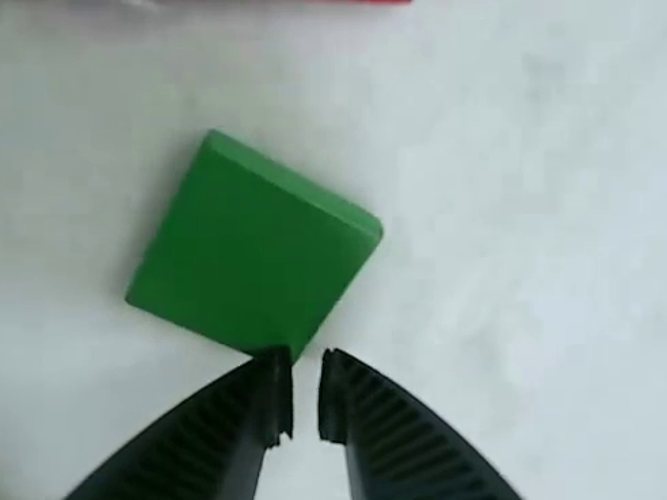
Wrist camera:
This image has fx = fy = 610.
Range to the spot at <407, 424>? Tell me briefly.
Somewhere near 100 millimetres.
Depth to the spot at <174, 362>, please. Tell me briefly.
Around 120 millimetres.
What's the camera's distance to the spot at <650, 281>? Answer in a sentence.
It's about 117 millimetres away.
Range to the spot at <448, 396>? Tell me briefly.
Roughly 124 millimetres from the viewpoint.
